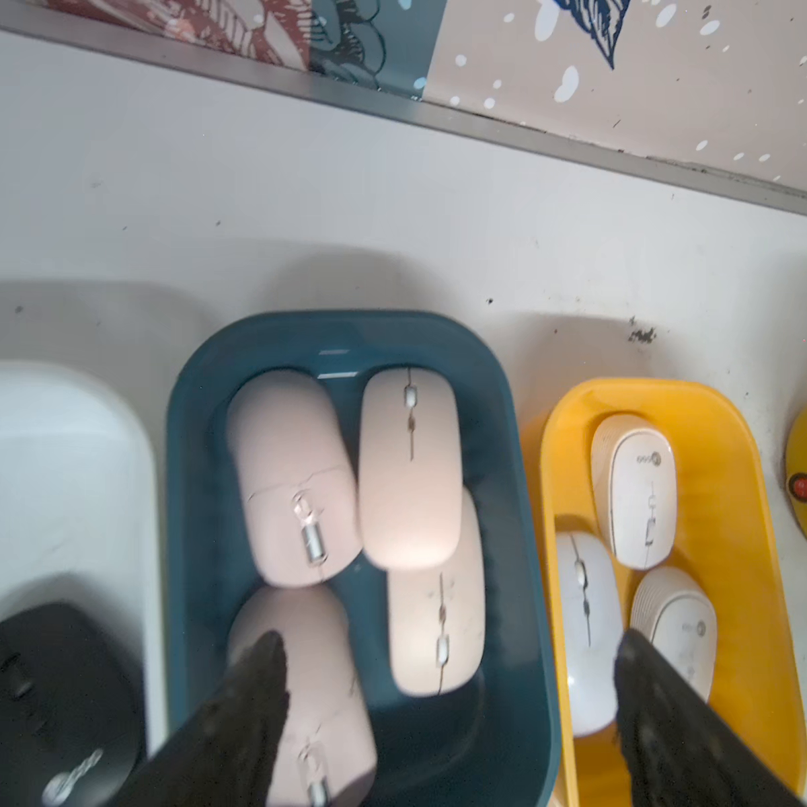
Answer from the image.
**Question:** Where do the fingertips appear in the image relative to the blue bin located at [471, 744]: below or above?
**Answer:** above

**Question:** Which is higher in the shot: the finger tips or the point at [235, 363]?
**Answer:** the point at [235, 363]

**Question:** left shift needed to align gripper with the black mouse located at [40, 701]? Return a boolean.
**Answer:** true

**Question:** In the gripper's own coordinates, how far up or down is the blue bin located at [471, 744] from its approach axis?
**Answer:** down 7.7 inches

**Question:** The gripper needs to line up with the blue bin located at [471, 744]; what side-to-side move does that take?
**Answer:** right 0.5 inches

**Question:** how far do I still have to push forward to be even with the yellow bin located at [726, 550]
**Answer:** roughly 6.7 inches

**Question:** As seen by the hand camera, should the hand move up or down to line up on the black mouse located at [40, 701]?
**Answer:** down

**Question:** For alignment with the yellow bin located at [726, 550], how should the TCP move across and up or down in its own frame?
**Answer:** right 7.6 inches, down 5.6 inches

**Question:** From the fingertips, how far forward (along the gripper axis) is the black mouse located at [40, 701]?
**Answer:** roughly 2.0 inches

